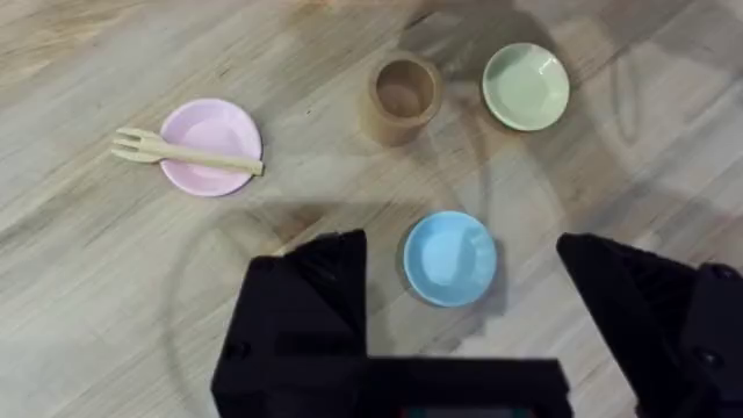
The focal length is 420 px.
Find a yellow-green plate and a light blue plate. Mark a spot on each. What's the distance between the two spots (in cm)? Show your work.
Yellow-green plate: at (527, 86), depth ≈ 38.1 cm
Light blue plate: at (448, 258), depth ≈ 35.8 cm
Difference in the image plane ≈ 17.0 cm
Depth difference = 38.1 − 35.8 = 2.3 cm
Distance = √(difference in the image plane² + depth difference²) = √(17.0² + 2.3²) = 17.2 cm
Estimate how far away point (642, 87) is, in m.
0.399
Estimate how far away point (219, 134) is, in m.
0.343
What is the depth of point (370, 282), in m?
0.352
